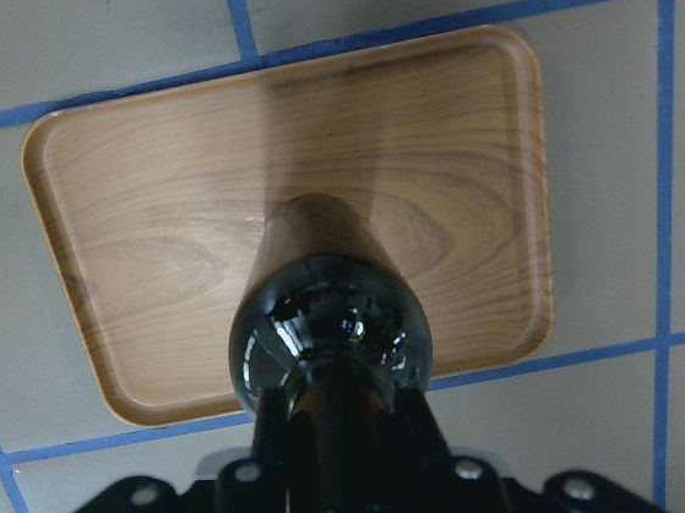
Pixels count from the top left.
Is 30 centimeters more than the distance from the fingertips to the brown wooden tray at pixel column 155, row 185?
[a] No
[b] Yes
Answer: [b] Yes
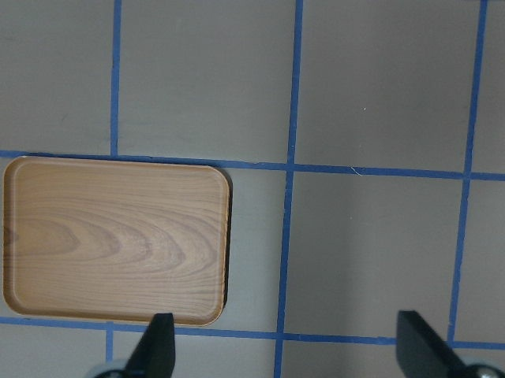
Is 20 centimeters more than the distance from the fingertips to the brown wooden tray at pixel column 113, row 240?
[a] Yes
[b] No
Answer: [b] No
